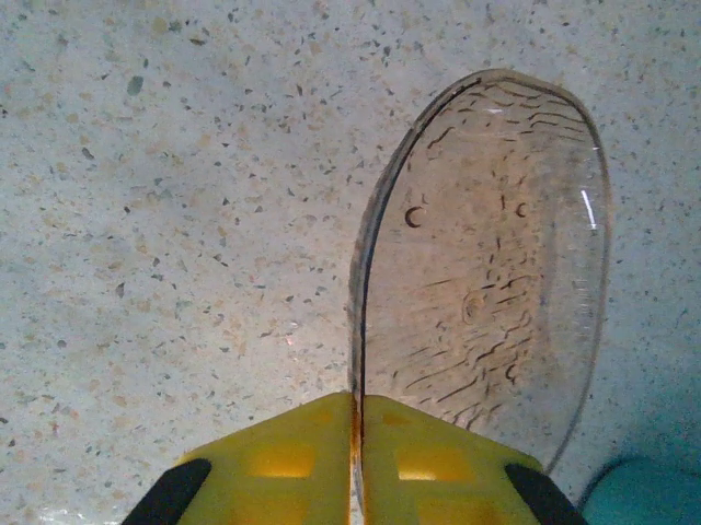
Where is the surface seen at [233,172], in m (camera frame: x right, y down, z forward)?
(-0.035, -0.027, 0.128)

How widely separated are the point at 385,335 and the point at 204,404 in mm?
65

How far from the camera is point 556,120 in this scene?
17.0cm

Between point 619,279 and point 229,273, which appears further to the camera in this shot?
point 619,279

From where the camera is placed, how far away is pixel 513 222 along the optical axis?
0.170 metres

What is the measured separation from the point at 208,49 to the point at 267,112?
0.91 inches

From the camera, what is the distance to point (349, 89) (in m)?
0.137

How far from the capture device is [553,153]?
6.77 inches

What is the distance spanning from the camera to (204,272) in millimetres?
129

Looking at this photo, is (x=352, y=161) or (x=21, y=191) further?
(x=352, y=161)

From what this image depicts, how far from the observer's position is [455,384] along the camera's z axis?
0.170 metres

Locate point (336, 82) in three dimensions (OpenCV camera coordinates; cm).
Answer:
(-0.4, -5.7, 13.5)

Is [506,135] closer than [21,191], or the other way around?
[21,191]

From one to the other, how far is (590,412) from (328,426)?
0.185 meters

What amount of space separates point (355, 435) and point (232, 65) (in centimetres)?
10.6

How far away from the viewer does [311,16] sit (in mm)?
129

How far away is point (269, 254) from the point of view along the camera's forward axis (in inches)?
5.34

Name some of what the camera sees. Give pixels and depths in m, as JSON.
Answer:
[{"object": "loose plate", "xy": [471, 263], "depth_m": 0.164}]
